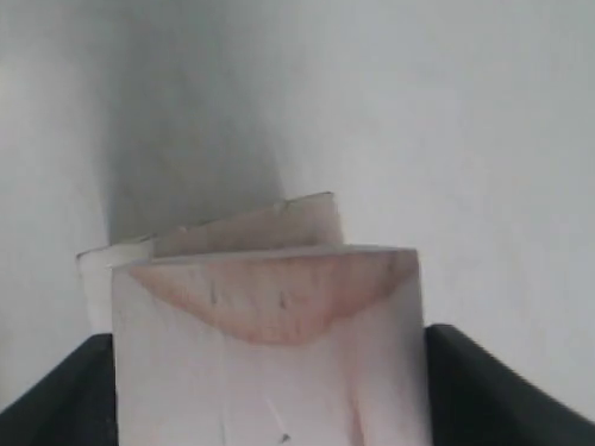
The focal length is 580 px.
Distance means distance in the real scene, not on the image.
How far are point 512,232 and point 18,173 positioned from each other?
0.730 ft

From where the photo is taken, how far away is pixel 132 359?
98 millimetres

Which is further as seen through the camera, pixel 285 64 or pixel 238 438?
pixel 285 64

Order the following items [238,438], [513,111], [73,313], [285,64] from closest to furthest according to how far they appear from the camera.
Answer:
1. [238,438]
2. [73,313]
3. [285,64]
4. [513,111]

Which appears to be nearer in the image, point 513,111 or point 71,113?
point 71,113

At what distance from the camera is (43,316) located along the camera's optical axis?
0.240 metres

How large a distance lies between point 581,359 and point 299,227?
17.8 centimetres

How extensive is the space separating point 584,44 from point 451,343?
0.803 ft

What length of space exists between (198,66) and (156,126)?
0.108 ft

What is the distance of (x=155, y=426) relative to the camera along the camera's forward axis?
98 millimetres

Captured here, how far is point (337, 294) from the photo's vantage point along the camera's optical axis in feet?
0.323

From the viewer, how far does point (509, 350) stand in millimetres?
280

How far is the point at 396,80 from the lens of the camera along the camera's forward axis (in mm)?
275

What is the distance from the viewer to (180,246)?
0.175 meters

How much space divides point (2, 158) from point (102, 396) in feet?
0.606

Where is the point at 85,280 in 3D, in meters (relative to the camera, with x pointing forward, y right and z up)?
(0.172, -0.063, -0.017)

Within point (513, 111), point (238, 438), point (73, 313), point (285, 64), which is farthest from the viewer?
point (513, 111)

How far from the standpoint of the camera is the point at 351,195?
26.8 cm

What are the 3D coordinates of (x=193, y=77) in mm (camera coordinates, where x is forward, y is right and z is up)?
(257, -46, 64)

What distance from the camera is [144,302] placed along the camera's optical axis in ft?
0.327

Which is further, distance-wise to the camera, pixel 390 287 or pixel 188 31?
pixel 188 31

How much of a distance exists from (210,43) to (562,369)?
220mm

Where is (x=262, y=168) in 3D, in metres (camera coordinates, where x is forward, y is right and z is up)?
(0.261, -0.016, 0.025)
